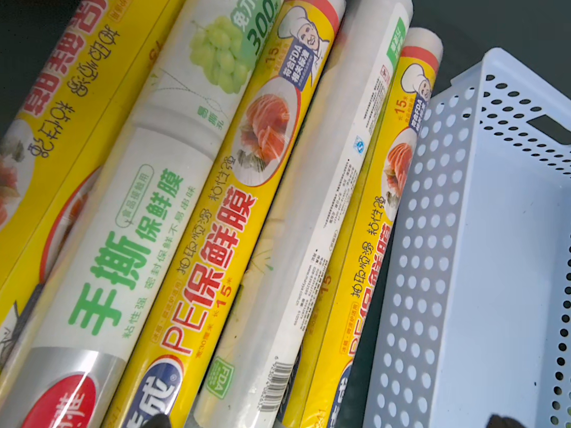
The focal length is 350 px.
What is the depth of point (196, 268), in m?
0.193
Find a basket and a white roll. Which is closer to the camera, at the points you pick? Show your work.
Basket: at (521, 232), depth ≈ 38.2 cm
White roll: at (283, 277), depth ≈ 21.1 cm
Comparison: 21.1 < 38.2
Closer to the camera: white roll
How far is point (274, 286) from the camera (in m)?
0.210
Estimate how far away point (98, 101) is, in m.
0.169
